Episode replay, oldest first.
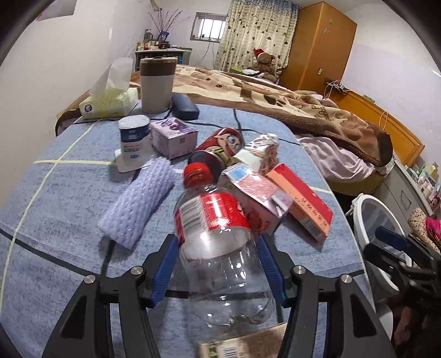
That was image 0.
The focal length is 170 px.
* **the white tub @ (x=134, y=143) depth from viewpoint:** 7.4 inches
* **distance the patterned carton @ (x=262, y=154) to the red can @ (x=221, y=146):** 2.0 inches
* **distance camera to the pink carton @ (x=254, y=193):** 5.8 inches
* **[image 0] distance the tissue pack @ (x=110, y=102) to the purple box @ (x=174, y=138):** 9.2 inches
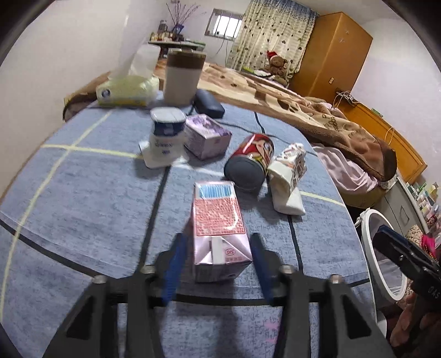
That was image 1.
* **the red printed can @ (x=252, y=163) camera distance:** 7.2 inches
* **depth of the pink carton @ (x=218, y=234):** 4.2 inches
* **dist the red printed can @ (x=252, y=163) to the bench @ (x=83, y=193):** 7.7 inches
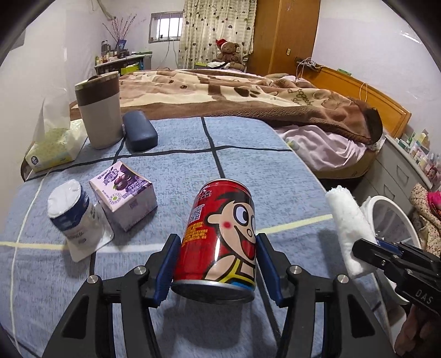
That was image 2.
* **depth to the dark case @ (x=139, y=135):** 9.9 inches
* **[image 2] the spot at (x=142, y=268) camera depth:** 3.0 inches
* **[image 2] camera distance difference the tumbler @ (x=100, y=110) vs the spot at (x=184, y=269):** 4.8 inches
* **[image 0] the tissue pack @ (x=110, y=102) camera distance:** 11.1 inches
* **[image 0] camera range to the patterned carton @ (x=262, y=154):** 7.5 inches
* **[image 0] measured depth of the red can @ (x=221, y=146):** 7.7 inches
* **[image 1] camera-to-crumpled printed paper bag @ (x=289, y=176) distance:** 7.2 inches
